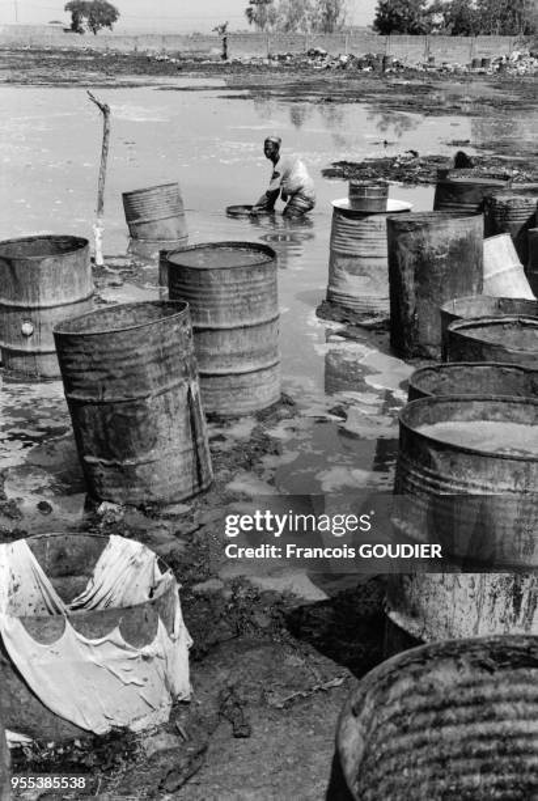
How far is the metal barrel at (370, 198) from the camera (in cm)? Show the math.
Opposite edges: (347, 196), (388, 196)
True size ≈ 36.1 cm
Size in the image = 388 − 347 = 41 px
Focal length ≈ 940 px
Distance = focal length × true size / size in the image = 940 × 36.1 / 41 = 827.7 cm
